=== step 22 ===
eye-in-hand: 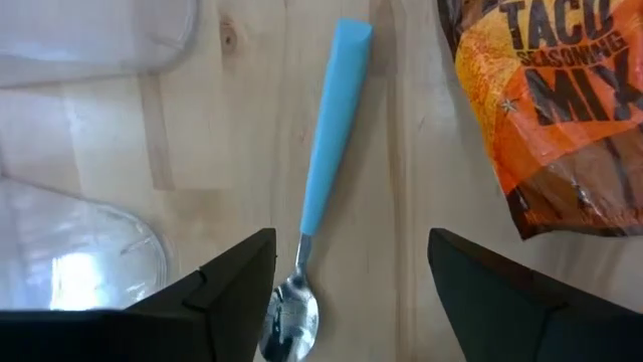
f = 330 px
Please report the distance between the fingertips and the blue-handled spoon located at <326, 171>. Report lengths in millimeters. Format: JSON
{"answer_mm": 38}
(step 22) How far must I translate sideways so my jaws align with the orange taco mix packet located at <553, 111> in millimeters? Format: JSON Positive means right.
{"right_mm": 62}
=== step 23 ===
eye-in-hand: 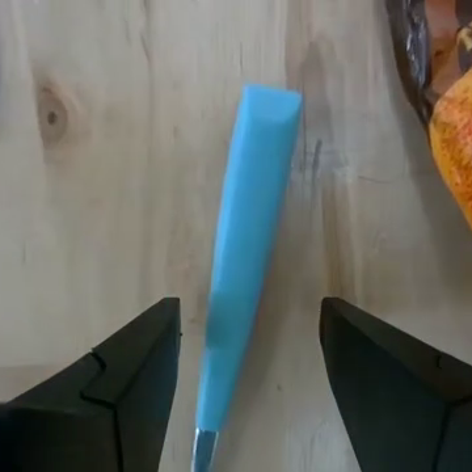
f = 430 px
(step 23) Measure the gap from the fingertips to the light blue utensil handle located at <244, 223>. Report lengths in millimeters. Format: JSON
{"answer_mm": 25}
